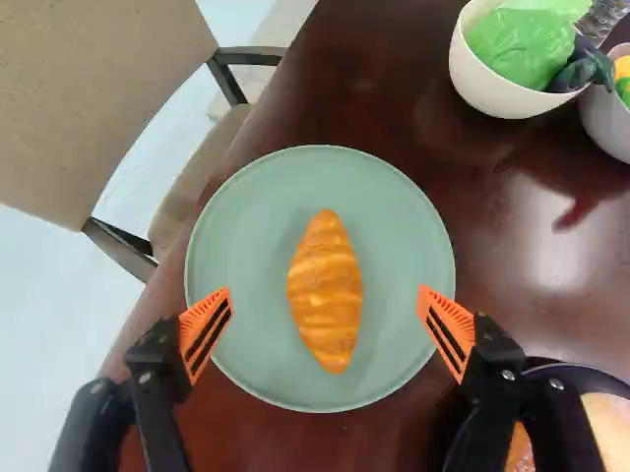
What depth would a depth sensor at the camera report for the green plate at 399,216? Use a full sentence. The green plate at 399,216 is at a depth of 0.251 metres.
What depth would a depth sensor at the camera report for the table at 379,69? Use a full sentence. The table at 379,69 is at a depth of 0.323 metres.
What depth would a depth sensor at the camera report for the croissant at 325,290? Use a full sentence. The croissant at 325,290 is at a depth of 0.191 metres.
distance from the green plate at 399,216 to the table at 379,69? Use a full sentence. Measured point to point, the green plate at 399,216 and the table at 379,69 are 0.226 metres apart.
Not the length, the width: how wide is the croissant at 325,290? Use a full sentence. A gripper closing on the croissant at 325,290 needs an opening of about 0.065 metres.
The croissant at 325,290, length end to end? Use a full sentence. The real-world length of the croissant at 325,290 comes to approximately 0.142 metres.
